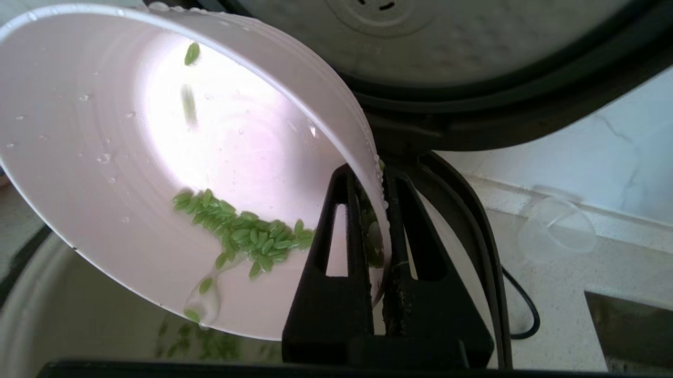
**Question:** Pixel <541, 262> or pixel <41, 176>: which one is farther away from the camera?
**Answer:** That's pixel <541, 262>.

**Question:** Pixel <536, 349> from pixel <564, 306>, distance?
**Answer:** Roughly 3.2 inches in a straight line.

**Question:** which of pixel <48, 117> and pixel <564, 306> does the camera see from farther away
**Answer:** It's pixel <564, 306>.

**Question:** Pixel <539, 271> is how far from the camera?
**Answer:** 17.1 inches or so.

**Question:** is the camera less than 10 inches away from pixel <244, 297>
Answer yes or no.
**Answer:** yes

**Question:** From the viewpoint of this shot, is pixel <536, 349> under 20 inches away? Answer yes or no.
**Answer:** yes

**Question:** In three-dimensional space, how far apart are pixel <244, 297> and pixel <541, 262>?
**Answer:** Around 16.5 inches, point to point.

